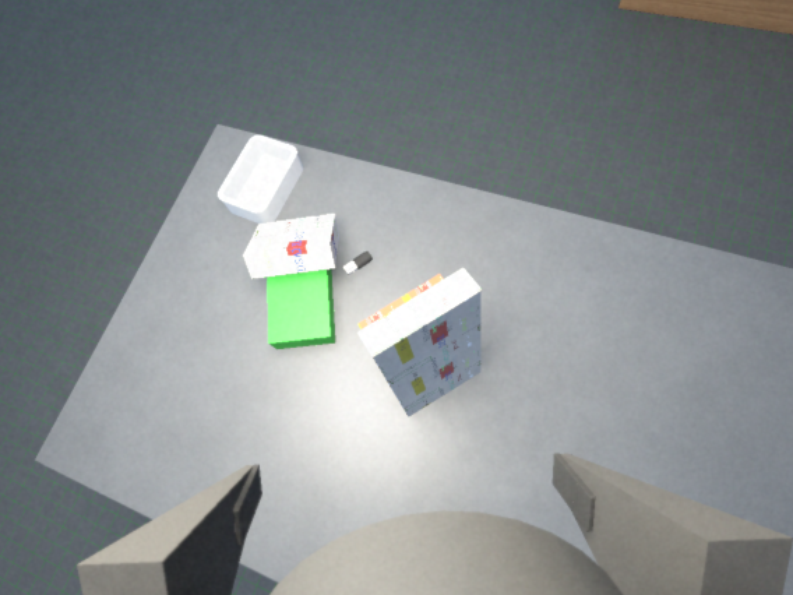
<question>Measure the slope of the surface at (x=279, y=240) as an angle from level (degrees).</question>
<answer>36</answer>
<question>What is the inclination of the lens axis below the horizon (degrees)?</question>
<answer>70</answer>
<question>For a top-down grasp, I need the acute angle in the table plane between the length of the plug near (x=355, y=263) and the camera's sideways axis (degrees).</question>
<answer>35</answer>
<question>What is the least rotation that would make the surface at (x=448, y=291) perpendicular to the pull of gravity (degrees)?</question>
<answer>10</answer>
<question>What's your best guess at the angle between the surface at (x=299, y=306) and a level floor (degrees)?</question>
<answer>0</answer>
